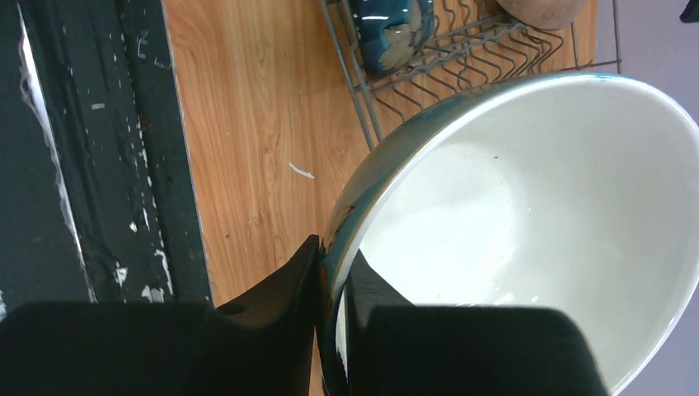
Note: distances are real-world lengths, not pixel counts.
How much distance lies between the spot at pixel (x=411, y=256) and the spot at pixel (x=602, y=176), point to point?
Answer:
9.2 centimetres
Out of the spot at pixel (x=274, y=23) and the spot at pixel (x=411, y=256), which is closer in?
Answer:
The spot at pixel (x=411, y=256)
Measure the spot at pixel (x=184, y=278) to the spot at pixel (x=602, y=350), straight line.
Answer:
32.8 centimetres
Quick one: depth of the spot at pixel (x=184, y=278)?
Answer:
34.1 centimetres
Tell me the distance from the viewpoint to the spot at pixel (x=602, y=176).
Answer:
15.4 centimetres
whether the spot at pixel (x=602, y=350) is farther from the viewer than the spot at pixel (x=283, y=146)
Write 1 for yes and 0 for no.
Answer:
0
